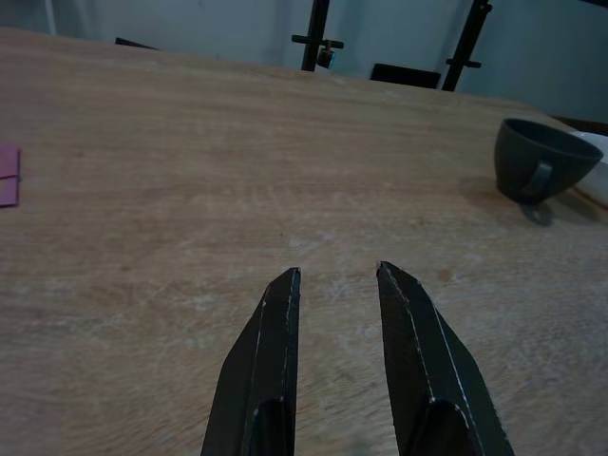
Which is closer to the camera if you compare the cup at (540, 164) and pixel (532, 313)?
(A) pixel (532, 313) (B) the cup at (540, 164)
(A)
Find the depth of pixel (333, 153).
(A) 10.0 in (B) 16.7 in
(B)
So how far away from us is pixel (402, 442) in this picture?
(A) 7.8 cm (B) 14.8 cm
(A)
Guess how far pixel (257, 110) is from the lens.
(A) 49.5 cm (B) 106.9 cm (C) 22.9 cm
(A)
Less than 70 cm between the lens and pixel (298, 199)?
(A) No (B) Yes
(B)
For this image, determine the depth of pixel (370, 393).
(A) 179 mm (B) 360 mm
(A)
